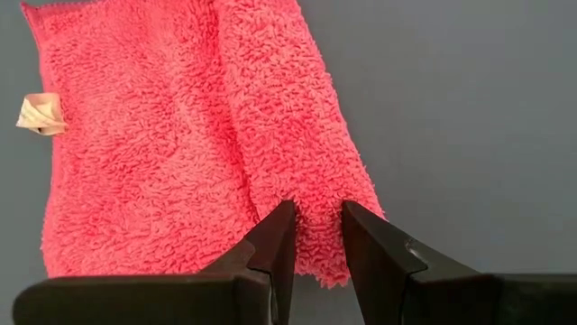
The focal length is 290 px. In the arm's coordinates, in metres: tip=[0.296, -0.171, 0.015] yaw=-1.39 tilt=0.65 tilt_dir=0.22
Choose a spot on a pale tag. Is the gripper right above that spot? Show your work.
Pale tag: at (40, 114)
Spot straight below the gripper: (318, 216)
Error right in the image ≈ -0.125 m
Error up in the image ≈ 0.048 m
Image right, in the arm's axes = (cos(yaw), sin(yaw)) = (cos(-1.39), sin(-1.39)) = (0.180, -0.984)
Image up, in the arm's axes = (-sin(yaw), cos(yaw)) = (0.984, 0.180)
Move = error right × image right + error up × image up = -0.125 × (0.180, -0.984) + 0.048 × (0.984, 0.180) = (0.025, 0.132) m
Target = tip + move = (0.296, -0.171) + (0.025, 0.132) = (0.321, -0.039) m
Distance to move = √(0.025² + 0.132²) = 0.134 m
Lined up (within 0.02 m)? 0.134 ≥ 0.02, so no
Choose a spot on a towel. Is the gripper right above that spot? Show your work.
Towel: at (199, 135)
Spot straight below the gripper: (318, 216)
Error right in the image ≈ -0.051 m
Error up in the image ≈ 0.038 m
Image right, in the arm's axes = (cos(yaw), sin(yaw)) = (cos(-1.39), sin(-1.39)) = (0.180, -0.984)
Image up, in the arm's axes = (-sin(yaw), cos(yaw)) = (0.984, 0.180)
Move = error right × image right + error up × image up = -0.051 × (0.180, -0.984) + 0.038 × (0.984, 0.180) = (0.028, 0.057) m
Target = tip + move = (0.296, -0.171) + (0.028, 0.057) = (0.324, -0.114) m
Distance to move = √(0.028² + 0.057²) = 0.064 m
Lined up (within 0.02 m)? 0.064 ≥ 0.02, so no
